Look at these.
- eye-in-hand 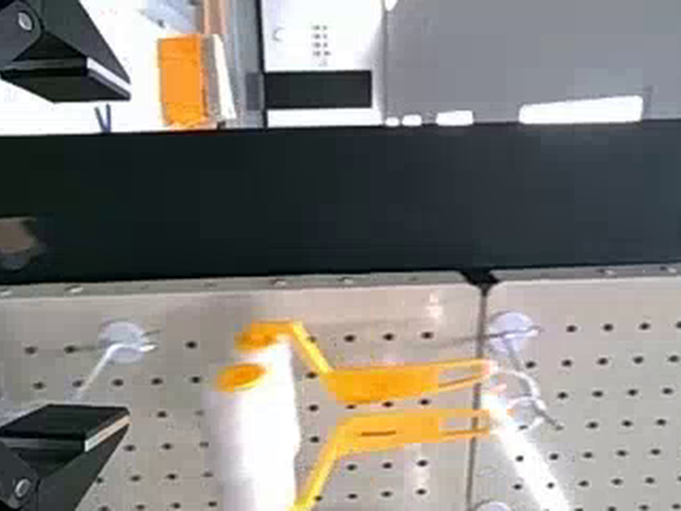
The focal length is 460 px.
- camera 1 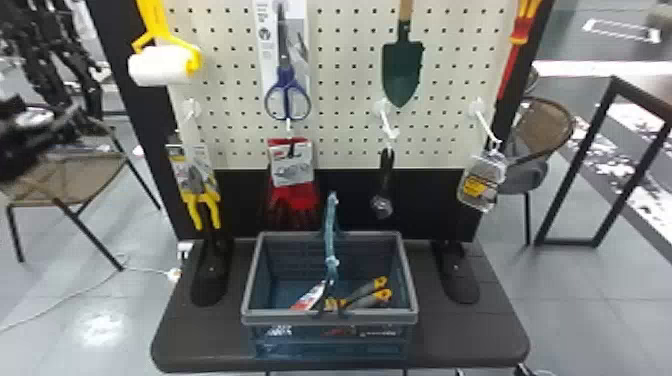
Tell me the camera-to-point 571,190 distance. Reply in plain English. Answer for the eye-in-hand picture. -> 35.4 cm.
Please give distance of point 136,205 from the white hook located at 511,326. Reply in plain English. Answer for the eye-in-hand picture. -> It comes to 30.0 cm.
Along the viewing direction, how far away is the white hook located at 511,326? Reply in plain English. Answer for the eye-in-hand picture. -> About 34.8 cm from the camera.
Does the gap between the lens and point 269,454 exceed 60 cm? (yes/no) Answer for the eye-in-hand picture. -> no
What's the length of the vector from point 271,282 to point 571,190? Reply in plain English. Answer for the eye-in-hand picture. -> Best guess: 24.2 cm.
